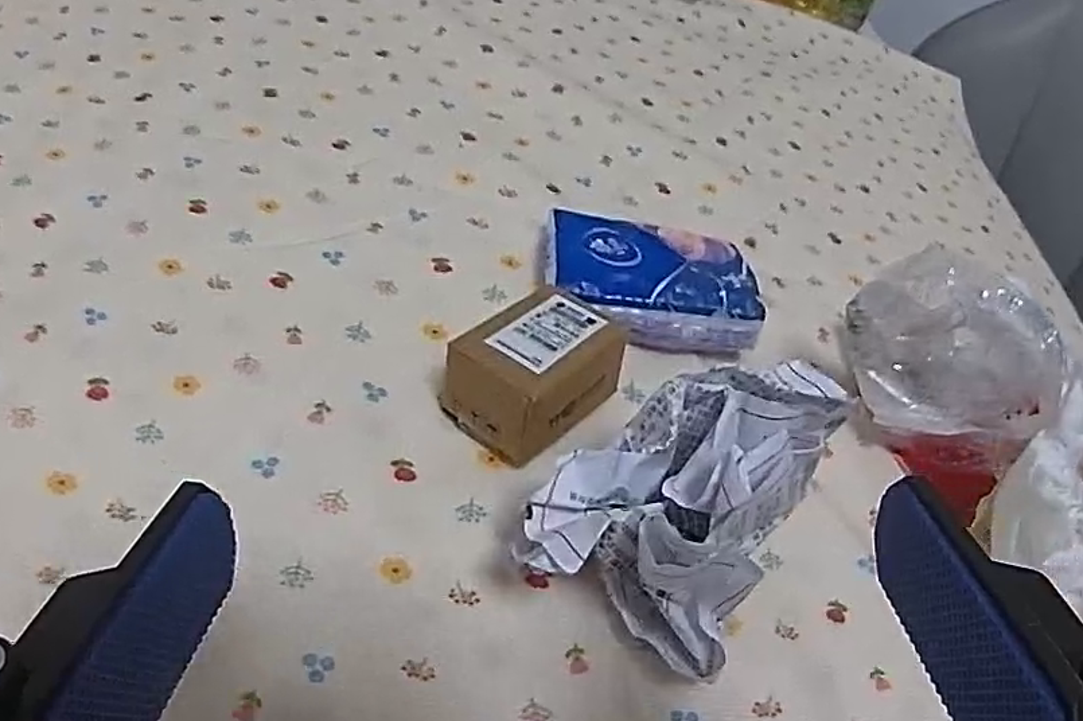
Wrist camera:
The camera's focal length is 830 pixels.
Along the camera's viewing axis, the blue tissue pack at (673, 287) is 276 millimetres out.
